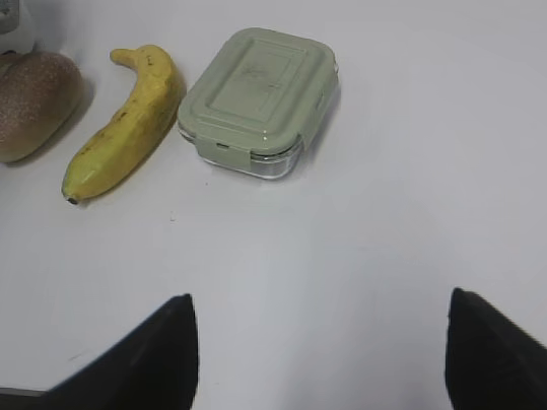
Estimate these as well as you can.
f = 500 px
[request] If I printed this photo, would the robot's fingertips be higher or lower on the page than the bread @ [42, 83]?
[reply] lower
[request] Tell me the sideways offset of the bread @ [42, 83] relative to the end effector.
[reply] left by 221 millimetres
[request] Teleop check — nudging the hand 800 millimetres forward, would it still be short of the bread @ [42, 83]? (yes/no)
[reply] no
